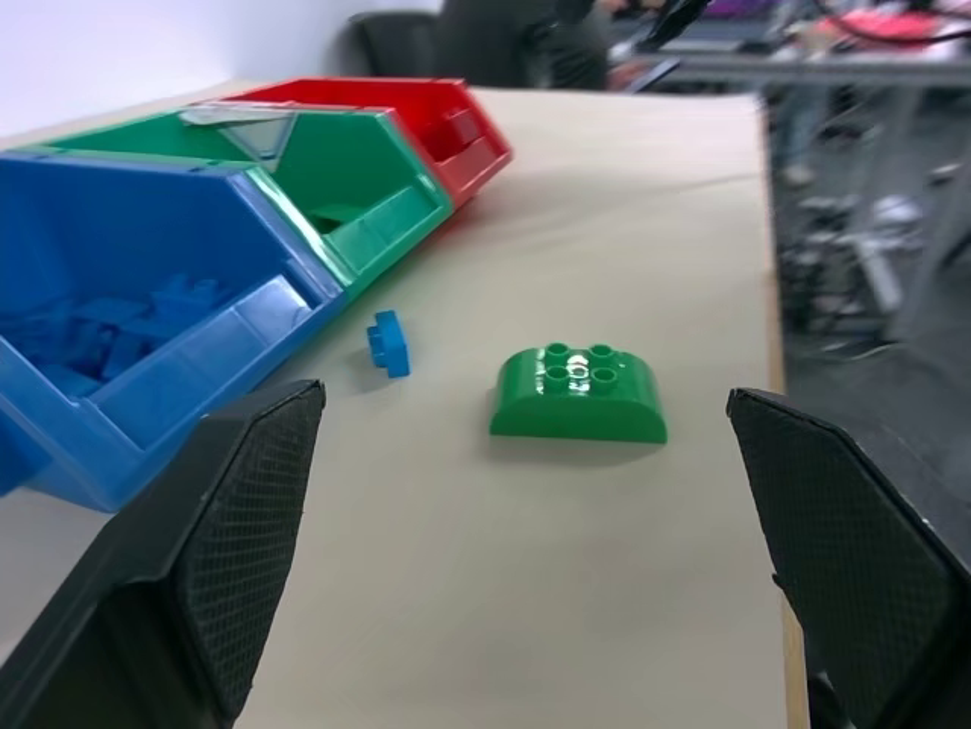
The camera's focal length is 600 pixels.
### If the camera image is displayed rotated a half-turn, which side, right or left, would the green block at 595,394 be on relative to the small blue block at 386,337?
left

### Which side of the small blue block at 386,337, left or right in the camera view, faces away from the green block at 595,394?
left

